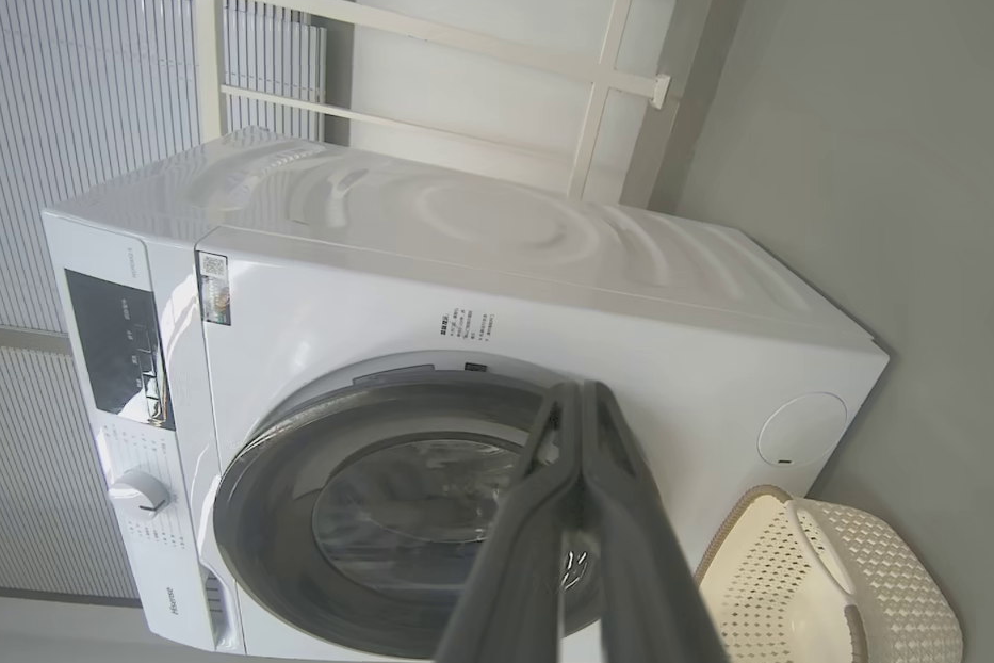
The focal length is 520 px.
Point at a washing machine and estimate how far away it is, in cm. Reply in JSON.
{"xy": [337, 300], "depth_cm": 46.1}
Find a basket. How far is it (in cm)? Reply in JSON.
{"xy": [805, 619], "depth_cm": 67.2}
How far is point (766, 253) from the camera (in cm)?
86.9
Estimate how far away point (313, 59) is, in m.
1.18
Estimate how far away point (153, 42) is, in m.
1.13
